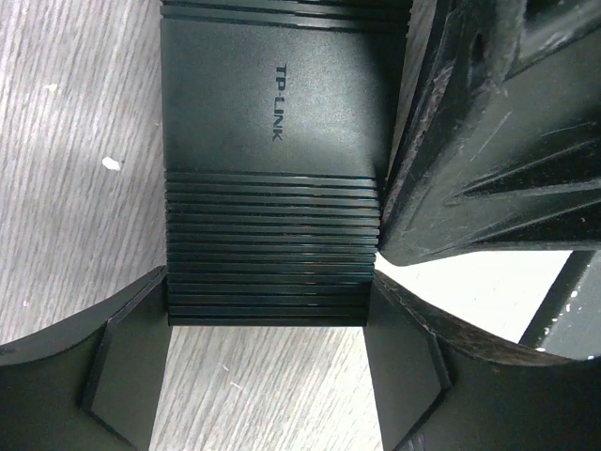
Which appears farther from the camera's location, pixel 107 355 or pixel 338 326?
pixel 338 326

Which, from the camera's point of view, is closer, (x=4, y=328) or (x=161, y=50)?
(x=161, y=50)

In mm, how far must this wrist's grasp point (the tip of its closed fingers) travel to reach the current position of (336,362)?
56

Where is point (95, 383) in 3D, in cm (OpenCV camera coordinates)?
(-4.1, 3.1, 7.7)

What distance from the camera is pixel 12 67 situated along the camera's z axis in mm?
120

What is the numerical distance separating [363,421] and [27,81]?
190 mm

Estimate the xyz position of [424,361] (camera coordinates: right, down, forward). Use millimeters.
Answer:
(26, 28, 86)

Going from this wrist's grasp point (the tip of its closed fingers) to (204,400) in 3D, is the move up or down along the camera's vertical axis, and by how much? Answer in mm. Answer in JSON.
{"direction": "down", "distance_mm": 55}

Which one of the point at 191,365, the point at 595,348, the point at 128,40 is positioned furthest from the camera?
the point at 595,348

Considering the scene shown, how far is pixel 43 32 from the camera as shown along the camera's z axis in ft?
0.391

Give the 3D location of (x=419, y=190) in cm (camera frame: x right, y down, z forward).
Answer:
(3.1, -0.9, 10.9)

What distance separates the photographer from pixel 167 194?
0.378 ft

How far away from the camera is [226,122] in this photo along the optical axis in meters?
0.112

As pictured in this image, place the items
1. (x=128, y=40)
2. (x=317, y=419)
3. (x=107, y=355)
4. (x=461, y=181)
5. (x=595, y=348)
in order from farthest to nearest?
(x=595, y=348) > (x=317, y=419) > (x=128, y=40) > (x=461, y=181) > (x=107, y=355)

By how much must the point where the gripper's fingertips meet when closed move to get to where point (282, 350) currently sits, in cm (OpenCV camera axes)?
(0.6, 3.4, 2.0)

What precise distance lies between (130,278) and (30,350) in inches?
3.12

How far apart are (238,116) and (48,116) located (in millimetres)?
66

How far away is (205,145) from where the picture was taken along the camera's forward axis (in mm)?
113

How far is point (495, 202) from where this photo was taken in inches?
4.35

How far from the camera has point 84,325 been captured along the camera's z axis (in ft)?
0.281

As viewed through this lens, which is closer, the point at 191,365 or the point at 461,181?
the point at 461,181

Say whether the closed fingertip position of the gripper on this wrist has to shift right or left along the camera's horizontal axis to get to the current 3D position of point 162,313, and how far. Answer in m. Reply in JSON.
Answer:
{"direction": "left", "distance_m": 0.030}

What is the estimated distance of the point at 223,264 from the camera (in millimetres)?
122

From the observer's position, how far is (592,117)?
86 mm

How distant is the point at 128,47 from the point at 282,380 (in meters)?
0.140

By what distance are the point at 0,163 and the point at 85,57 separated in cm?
4.5

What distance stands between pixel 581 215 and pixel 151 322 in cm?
11.9
